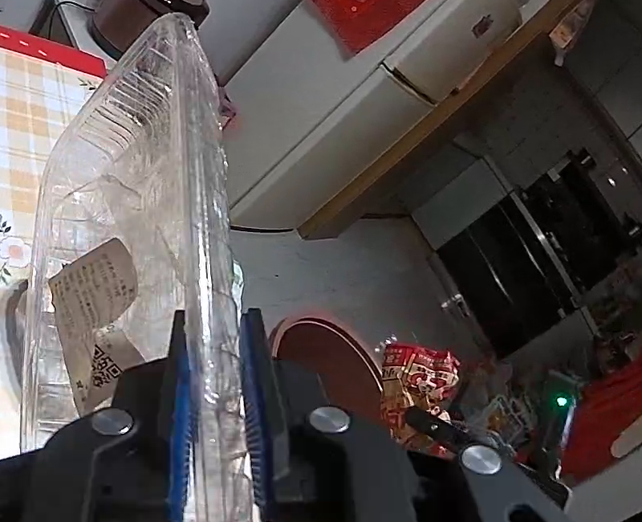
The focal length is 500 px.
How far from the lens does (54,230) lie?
0.157 metres

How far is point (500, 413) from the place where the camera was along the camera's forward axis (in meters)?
2.232

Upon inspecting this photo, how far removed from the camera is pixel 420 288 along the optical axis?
3.073 m

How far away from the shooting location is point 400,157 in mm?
2026

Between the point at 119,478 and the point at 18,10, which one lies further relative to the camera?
the point at 18,10

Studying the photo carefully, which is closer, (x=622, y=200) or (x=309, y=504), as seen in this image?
(x=309, y=504)

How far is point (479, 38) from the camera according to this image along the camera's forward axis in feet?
5.148

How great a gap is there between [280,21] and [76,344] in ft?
6.574

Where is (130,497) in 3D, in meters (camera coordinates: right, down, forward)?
(-0.026, 0.036, 0.064)

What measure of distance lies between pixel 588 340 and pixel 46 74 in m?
3.212

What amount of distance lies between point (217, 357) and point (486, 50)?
6.189 feet

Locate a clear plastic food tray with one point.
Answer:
(127, 205)

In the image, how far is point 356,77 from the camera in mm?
1545

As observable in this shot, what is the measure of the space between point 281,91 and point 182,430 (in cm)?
175.6

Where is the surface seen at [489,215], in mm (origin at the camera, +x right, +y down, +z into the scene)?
(1163, -279, 3236)

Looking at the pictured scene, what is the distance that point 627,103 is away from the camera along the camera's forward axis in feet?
9.527

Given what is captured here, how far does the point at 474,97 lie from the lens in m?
1.882

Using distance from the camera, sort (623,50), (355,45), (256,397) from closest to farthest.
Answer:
(256,397)
(355,45)
(623,50)
